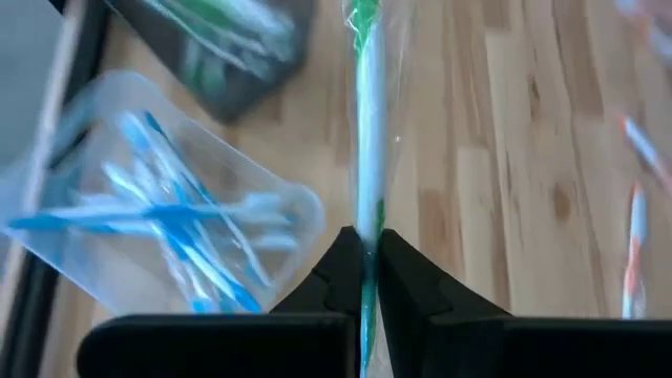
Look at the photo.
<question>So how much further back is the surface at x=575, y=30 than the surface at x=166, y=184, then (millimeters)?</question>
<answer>127 millimeters</answer>
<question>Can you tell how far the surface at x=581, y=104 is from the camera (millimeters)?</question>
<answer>379 millimeters</answer>
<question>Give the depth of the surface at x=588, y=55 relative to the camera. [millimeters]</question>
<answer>396 millimeters</answer>
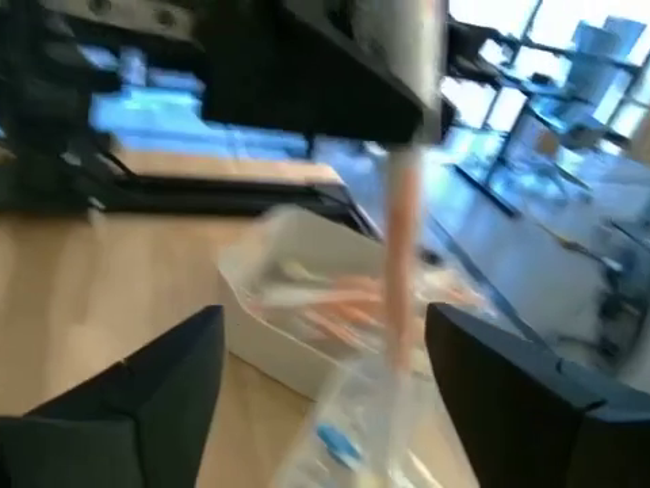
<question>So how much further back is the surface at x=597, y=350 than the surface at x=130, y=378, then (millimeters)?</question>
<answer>1525 millimeters</answer>
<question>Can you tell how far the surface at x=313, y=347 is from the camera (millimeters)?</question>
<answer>343 millimeters</answer>
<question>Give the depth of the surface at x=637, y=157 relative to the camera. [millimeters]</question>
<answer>3951 millimeters</answer>
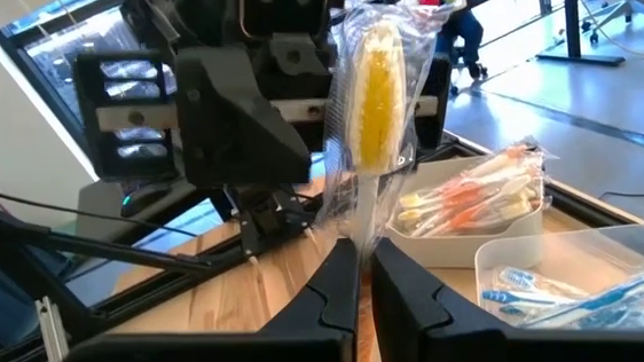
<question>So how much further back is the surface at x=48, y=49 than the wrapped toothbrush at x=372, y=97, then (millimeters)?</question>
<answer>2931 millimeters</answer>
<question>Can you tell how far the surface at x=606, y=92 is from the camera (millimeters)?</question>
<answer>2295 millimeters</answer>
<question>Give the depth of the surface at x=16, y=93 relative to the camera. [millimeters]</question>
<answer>2949 millimeters</answer>
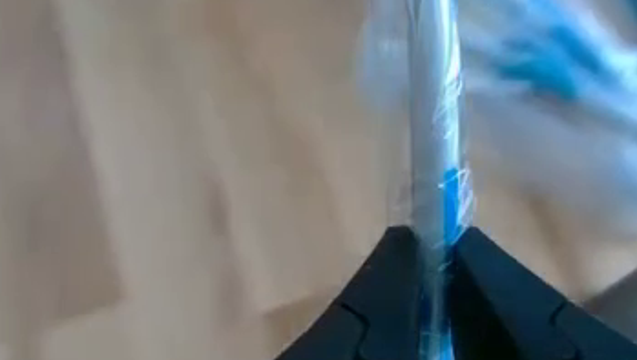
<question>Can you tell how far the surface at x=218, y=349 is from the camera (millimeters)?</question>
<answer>223 millimeters</answer>
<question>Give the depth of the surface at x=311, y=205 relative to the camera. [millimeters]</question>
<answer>253 millimeters</answer>
